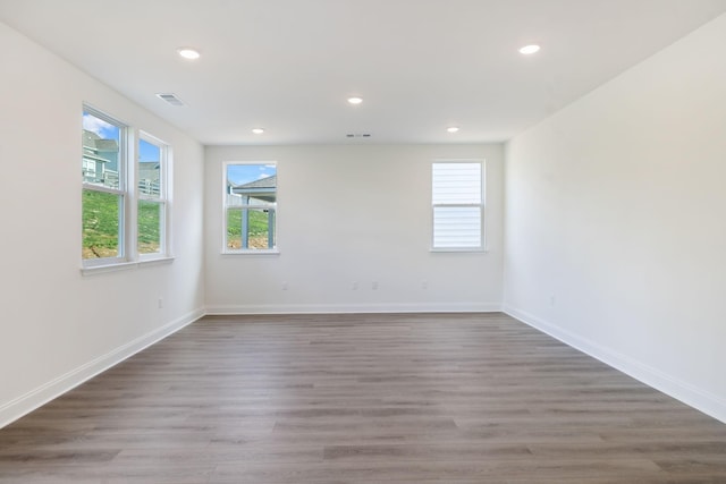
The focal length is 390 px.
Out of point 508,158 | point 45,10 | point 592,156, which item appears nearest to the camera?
point 45,10

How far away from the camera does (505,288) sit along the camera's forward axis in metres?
5.91

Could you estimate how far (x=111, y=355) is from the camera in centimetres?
359

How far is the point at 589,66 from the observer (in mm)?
3154

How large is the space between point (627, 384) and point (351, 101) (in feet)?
11.5

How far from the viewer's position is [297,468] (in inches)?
79.0

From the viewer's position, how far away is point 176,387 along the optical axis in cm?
309

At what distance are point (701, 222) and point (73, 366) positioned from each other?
4748 mm

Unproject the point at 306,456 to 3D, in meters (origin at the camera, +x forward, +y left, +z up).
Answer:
(2.11, 0.31, -1.16)

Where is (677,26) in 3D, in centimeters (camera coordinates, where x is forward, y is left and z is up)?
(255, -207, 141)

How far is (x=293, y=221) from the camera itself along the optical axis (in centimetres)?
594

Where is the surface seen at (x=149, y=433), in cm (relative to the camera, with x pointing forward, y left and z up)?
(235, 129, -116)

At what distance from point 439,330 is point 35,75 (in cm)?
451

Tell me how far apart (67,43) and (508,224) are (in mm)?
5363

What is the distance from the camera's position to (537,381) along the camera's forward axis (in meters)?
3.17

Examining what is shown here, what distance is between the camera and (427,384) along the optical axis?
311 centimetres

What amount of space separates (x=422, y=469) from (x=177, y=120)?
4449mm

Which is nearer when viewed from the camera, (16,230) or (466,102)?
(16,230)

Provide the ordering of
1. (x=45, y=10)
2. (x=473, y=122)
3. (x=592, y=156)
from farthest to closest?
(x=473, y=122) → (x=592, y=156) → (x=45, y=10)

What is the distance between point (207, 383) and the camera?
10.3ft

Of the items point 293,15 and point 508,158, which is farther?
point 508,158

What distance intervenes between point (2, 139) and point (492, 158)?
555 centimetres

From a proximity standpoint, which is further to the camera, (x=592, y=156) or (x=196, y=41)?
(x=592, y=156)
